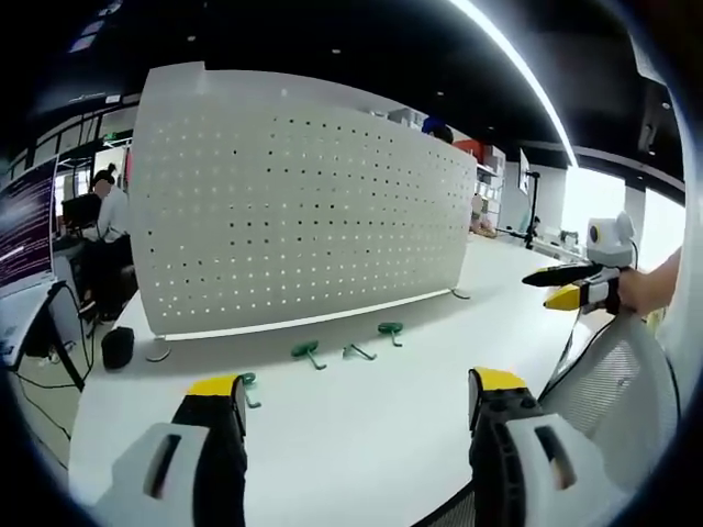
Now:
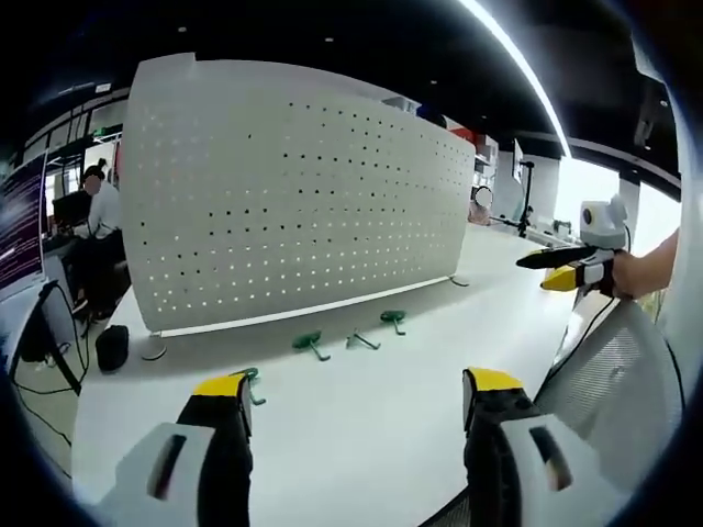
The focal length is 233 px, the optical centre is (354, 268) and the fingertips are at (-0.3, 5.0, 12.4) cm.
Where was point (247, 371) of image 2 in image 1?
[245, 375]
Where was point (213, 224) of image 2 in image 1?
[217, 234]
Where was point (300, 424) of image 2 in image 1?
[293, 428]
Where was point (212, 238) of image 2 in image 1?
[216, 248]
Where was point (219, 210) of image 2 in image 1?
[223, 221]
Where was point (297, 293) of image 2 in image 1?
[297, 303]
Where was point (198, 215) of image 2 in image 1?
[203, 225]
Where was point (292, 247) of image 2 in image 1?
[293, 259]
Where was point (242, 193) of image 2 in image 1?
[244, 206]
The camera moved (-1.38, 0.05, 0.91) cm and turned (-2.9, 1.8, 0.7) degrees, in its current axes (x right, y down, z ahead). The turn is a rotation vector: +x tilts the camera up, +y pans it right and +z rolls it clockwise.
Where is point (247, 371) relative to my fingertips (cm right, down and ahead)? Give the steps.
Match in image 1: (245, 375)
Lens distortion: too large to triangulate
Estimated depth ≈ 22.9 cm
Right of the camera ≈ -12.4 cm
Down from the camera ≈ 11.9 cm
From the fingertips = (right, down, depth) - fingertips = (-12.4, 11.9, 22.9) - (-0.3, 5.0, 12.4) = (-12.1, 6.9, 10.5) cm
Is that point where the fingertips would close? no
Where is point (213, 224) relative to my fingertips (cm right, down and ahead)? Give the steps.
Match in image 1: (217, 234)
Lens distortion: too large to triangulate
Estimated depth ≈ 26.5 cm
Right of the camera ≈ -18.8 cm
Down from the camera ≈ -5.8 cm
From the fingertips = (right, down, depth) - fingertips = (-18.8, -5.8, 26.5) - (-0.3, 5.0, 12.4) = (-18.5, -10.8, 14.1) cm
Is that point where the fingertips would close? no
